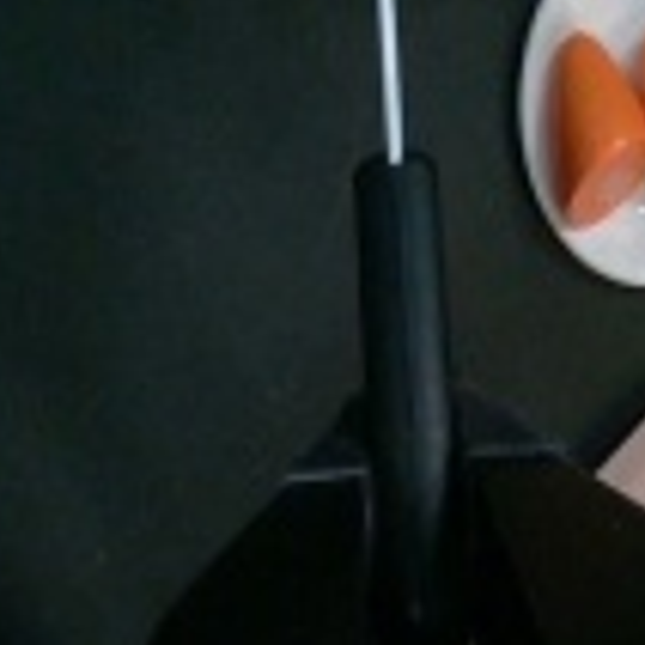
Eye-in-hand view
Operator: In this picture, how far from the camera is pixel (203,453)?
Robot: From the viewpoint of this photo, pixel (203,453) is 0.345 m away.
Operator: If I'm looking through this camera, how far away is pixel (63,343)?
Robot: From the viewpoint of this photo, pixel (63,343) is 0.337 m away.
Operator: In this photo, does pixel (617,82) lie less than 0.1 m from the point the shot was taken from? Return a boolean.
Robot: false
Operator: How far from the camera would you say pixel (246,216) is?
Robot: Pixel (246,216) is at a depth of 0.329 m.
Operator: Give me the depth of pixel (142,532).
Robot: From where the picture was taken, pixel (142,532) is about 0.350 m away.
